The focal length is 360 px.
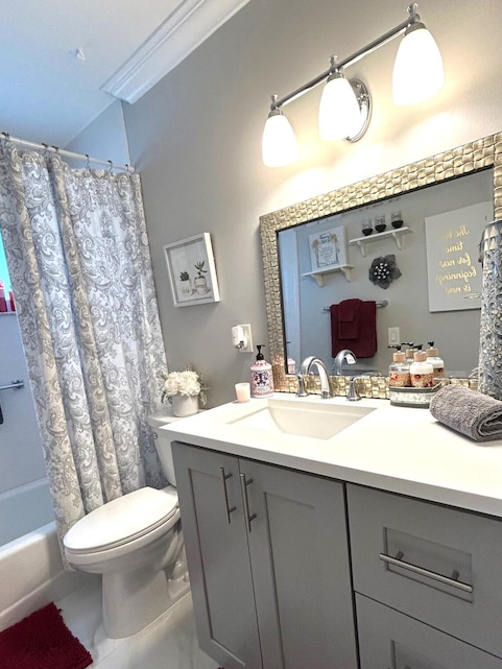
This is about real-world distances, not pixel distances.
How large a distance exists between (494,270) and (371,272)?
404 millimetres

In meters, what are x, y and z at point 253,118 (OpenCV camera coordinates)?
(0.01, -0.84, 1.49)

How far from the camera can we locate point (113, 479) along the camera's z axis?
1687 millimetres

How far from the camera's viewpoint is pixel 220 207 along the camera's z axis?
5.45 feet

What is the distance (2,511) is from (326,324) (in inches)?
86.6

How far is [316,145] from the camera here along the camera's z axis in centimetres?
132

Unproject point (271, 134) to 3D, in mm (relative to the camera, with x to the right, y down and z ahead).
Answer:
(73, -692, 1324)

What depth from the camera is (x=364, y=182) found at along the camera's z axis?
120 centimetres

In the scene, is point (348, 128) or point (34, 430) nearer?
point (348, 128)

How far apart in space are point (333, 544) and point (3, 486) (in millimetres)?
2256

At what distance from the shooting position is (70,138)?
241cm

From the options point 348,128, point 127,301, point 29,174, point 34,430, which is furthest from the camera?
point 34,430

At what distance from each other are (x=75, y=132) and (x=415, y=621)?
2.83 metres

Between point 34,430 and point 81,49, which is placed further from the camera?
point 34,430

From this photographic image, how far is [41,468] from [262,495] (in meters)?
2.06

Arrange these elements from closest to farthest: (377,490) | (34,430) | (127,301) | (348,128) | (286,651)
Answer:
(377,490) < (286,651) < (348,128) < (127,301) < (34,430)

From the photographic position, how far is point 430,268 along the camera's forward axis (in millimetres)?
1106

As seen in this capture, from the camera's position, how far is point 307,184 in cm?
136

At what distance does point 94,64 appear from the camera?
1.77 m

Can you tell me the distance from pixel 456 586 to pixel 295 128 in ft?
4.64

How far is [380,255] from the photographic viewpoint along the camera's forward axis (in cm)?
120

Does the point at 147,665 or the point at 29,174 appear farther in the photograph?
the point at 29,174

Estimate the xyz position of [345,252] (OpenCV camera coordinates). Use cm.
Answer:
(33, -28, 128)
